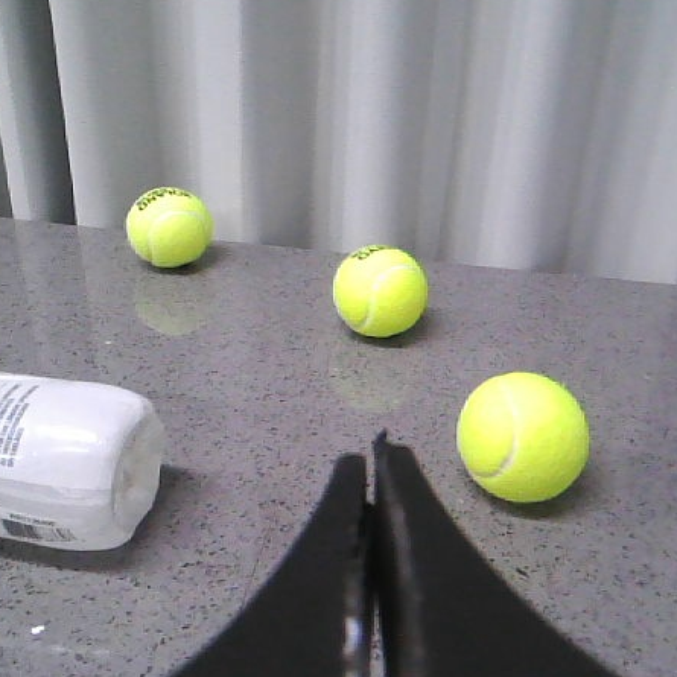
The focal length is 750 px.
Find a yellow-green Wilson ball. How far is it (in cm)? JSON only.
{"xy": [524, 432], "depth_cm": 36.5}
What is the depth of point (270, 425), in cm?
44.6
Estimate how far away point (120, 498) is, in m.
0.333
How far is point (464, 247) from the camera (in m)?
0.702
